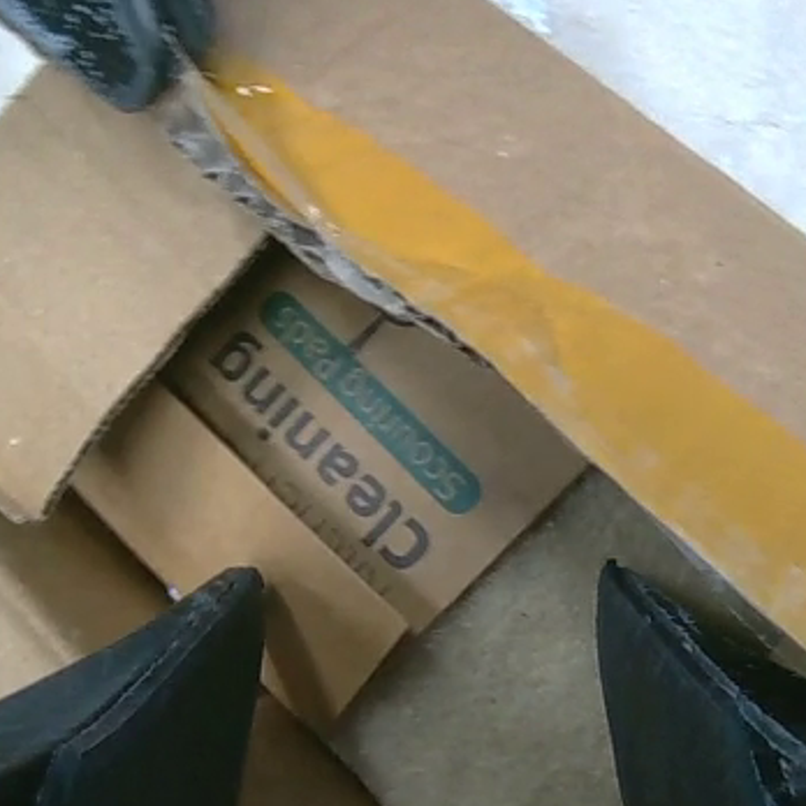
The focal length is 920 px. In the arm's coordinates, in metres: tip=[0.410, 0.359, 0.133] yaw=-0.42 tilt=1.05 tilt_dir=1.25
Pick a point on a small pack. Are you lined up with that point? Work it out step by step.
Small pack: pixel (371, 452)
Going straight down, the gripper lands at: (428, 587)
Offset right in the picture: about -0.009 m
Offset up in the picture: about 0.023 m
Picture right, in the arm's axes = (cos(yaw), sin(yaw)) = (cos(-0.42), sin(-0.42)) = (0.913, -0.408)
Picture up, in the arm's axes = (-sin(yaw), cos(yaw)) = (0.408, 0.913)
Move = offset right * picture right + offset up * picture up = -0.009 * (0.913, -0.408) + 0.023 * (0.408, 0.913) = (0.001, 0.025) m
New position = tip + move = (0.410, 0.359) + (0.001, 0.025) = (0.411, 0.384) m
Length of the move = sqrt(0.001^2 + 0.025^2) = 0.025 m
Lined up (within 0.02 m)? 0.025 >= 0.02, so no
